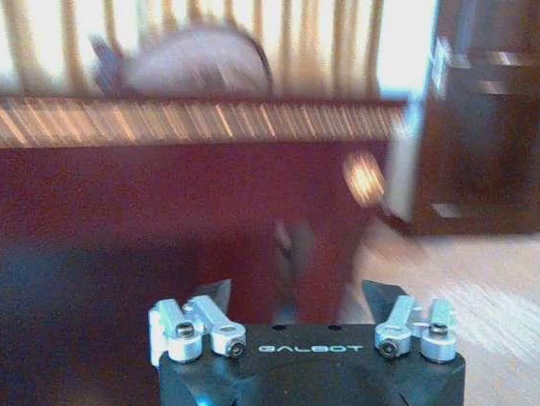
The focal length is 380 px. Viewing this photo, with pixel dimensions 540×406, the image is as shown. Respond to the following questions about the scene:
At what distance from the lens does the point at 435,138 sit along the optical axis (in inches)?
73.68

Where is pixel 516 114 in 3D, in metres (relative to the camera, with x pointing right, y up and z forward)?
(1.231, 0.441, 1.849)

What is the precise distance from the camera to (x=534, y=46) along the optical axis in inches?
69.35

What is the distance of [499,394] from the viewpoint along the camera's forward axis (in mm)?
1073

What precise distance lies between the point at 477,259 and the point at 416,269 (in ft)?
1.24

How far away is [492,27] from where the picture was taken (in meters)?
1.73

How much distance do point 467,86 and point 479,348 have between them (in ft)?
3.97

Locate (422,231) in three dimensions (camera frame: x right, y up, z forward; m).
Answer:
(0.821, -0.151, 2.016)

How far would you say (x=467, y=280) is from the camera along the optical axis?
1.72m

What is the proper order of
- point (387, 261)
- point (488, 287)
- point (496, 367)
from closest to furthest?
point (496, 367)
point (488, 287)
point (387, 261)

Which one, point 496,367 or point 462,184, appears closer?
point 496,367

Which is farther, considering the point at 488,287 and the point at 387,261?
the point at 387,261

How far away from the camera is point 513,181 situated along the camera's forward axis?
195.3 cm

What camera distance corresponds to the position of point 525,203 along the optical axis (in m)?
1.99

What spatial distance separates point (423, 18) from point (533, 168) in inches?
37.91

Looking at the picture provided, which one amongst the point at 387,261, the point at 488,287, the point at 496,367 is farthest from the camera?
the point at 387,261

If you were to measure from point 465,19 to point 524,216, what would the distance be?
1078mm

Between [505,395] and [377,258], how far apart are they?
3.126ft

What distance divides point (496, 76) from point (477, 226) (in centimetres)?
77.2

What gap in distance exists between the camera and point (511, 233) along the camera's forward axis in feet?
6.68

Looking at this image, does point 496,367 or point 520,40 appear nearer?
point 496,367

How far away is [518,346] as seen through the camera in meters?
1.27

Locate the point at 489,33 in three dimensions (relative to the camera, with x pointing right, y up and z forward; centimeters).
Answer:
(102.9, 79.6, 173.9)
